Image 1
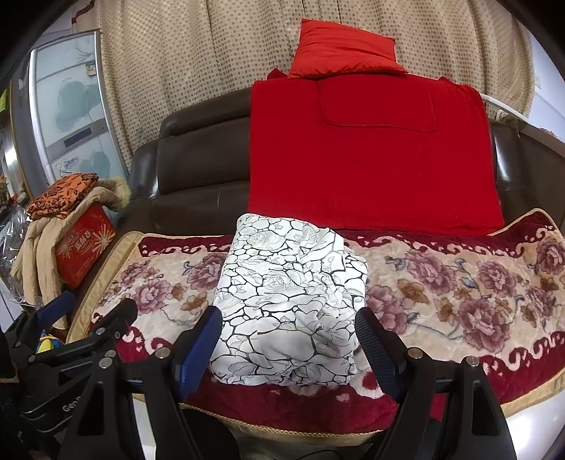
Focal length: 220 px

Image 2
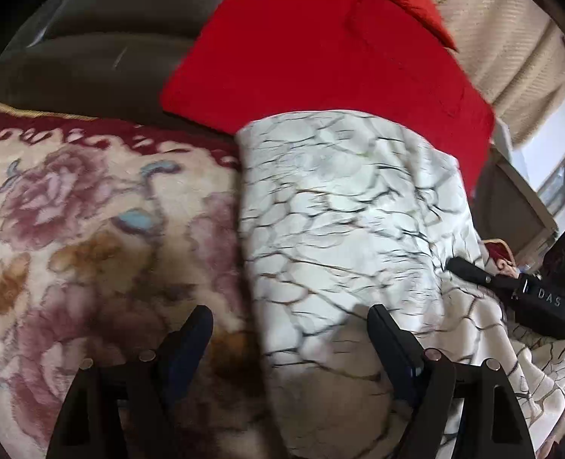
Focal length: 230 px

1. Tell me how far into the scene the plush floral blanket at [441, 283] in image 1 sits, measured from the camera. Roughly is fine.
Approx. 14 inches
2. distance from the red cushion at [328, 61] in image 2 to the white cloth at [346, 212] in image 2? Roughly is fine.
Approx. 13 inches
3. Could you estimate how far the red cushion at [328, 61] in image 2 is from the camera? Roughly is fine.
Approx. 13 inches
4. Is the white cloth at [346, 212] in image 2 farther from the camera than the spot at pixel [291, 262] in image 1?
No
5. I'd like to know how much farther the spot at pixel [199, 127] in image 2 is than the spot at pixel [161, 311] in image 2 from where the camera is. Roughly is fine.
Approx. 7 inches
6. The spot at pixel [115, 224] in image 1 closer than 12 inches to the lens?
No
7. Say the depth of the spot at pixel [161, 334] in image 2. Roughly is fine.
Approx. 4 inches
